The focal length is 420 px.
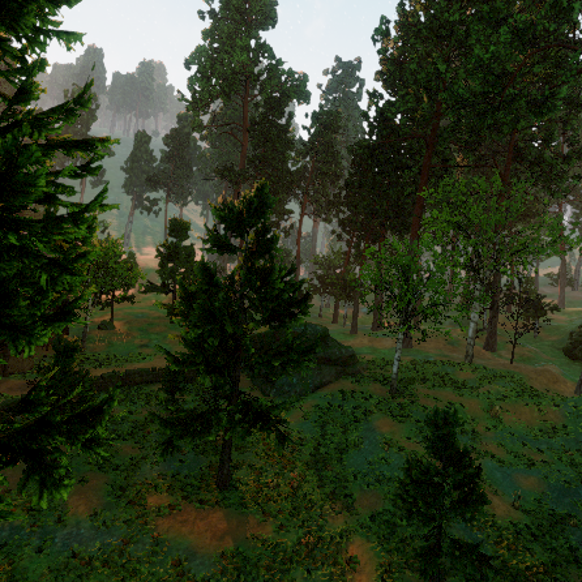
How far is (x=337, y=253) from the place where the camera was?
216ft

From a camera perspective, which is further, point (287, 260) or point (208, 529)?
point (287, 260)

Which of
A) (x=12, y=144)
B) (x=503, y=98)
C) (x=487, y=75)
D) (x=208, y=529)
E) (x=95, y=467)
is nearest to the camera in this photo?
(x=12, y=144)

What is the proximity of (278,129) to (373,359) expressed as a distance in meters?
36.8

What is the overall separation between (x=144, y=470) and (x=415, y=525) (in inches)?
490

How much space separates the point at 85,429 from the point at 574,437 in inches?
1081

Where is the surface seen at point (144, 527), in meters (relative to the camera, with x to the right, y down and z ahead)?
(-5.83, 9.27, 17.81)

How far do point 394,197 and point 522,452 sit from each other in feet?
86.7

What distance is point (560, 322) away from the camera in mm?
57155

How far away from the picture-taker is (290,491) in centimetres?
2069

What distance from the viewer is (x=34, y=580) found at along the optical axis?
49.6 feet

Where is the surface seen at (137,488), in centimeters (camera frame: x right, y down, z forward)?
(-680, 862, 1970)

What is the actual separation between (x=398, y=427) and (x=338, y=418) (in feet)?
11.5

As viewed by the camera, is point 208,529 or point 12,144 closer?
point 12,144

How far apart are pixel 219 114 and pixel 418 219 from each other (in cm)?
5085

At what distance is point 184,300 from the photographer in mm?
18437

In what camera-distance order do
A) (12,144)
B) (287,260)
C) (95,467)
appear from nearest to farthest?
(12,144), (95,467), (287,260)

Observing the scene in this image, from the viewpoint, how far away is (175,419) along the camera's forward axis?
1840 cm

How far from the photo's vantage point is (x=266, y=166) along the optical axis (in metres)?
62.2

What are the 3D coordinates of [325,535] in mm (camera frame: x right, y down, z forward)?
(1412, 9758, 18070)

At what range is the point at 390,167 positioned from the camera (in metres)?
42.4

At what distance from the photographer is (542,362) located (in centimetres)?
3995

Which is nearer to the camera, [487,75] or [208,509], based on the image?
[208,509]
